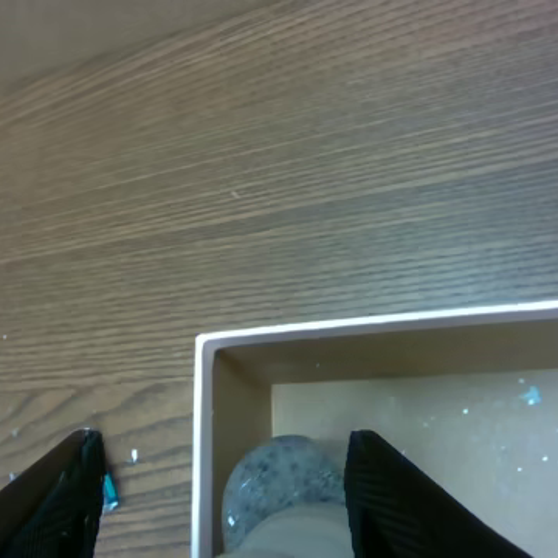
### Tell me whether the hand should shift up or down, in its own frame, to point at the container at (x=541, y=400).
Down.

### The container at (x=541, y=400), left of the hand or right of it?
Right.

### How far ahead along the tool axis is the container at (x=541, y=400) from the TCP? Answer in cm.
10.4 cm.

